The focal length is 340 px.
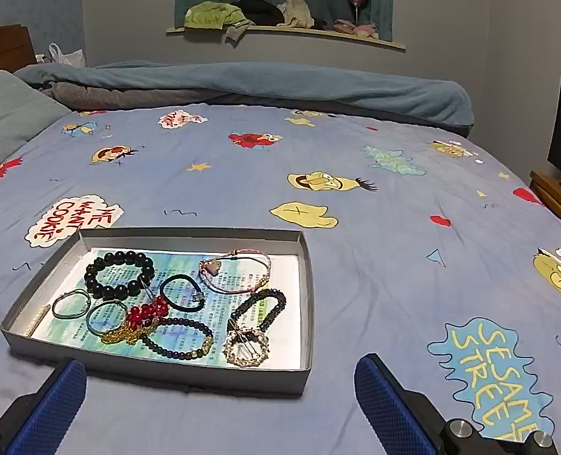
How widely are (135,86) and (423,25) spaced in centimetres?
196.0

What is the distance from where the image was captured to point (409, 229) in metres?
0.48

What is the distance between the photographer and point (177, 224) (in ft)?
1.50

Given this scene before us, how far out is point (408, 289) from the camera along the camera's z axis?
1.193 ft

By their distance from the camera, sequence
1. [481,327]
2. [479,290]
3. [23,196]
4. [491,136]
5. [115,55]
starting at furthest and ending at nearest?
[491,136]
[115,55]
[23,196]
[479,290]
[481,327]

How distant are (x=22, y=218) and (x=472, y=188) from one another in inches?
35.06

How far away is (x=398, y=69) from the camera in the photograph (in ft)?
6.82

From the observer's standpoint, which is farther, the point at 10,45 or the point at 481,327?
the point at 10,45

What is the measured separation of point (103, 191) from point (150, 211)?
0.14 meters

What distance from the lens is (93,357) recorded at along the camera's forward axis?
22.7 centimetres

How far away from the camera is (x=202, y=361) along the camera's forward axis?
26.4cm

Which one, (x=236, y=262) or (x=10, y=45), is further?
(x=10, y=45)

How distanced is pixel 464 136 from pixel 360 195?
0.85 meters

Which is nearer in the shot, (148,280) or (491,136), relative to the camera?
(148,280)

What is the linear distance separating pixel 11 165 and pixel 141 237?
0.57 meters

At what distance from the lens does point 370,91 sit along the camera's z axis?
1.10 m

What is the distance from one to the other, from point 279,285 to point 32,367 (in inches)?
10.59

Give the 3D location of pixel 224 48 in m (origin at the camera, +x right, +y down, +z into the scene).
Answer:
(-0.328, -1.242, 2.051)

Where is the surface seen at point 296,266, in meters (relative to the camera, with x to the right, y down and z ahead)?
(0.018, 0.044, 0.381)

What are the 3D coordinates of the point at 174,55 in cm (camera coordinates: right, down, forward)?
(-67.6, -123.6, 206.0)

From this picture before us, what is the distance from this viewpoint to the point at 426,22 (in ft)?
6.13

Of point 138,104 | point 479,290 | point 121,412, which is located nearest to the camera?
point 121,412

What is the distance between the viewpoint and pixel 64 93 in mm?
1069
